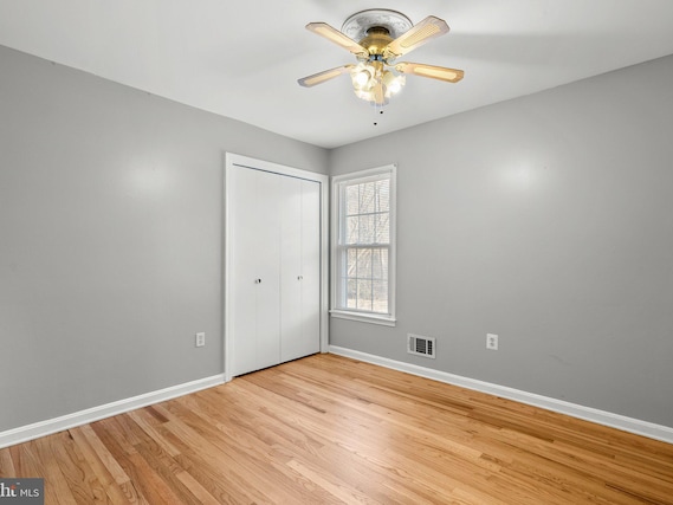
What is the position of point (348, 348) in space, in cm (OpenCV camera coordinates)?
(14, 109, 405)

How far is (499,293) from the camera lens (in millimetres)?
2949

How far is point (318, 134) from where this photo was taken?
3.74m

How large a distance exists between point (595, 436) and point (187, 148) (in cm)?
370

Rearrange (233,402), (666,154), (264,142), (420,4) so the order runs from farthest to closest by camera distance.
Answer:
(264,142)
(233,402)
(666,154)
(420,4)

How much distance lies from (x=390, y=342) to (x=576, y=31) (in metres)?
2.85

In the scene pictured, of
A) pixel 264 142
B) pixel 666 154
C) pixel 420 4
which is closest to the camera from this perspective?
pixel 420 4

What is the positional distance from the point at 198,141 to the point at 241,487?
8.62ft

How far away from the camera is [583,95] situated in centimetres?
255

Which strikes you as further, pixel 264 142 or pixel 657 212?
pixel 264 142

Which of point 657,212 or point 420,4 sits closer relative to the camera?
point 420,4

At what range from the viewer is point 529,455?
208 centimetres

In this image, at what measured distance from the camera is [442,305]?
10.8ft

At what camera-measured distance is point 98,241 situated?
2557 millimetres

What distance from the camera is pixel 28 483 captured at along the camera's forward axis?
1.85 metres

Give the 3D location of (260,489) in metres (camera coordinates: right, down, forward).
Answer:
(-0.38, 1.20, 1.81)

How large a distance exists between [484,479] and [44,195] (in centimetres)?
315

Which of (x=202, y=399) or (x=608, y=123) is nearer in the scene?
(x=608, y=123)

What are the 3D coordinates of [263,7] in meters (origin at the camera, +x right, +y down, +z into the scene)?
(-0.38, -1.27, 1.84)

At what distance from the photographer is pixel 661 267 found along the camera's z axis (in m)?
2.26

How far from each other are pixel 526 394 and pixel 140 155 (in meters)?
3.57

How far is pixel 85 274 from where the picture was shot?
250cm

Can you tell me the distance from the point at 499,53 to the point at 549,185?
1065mm
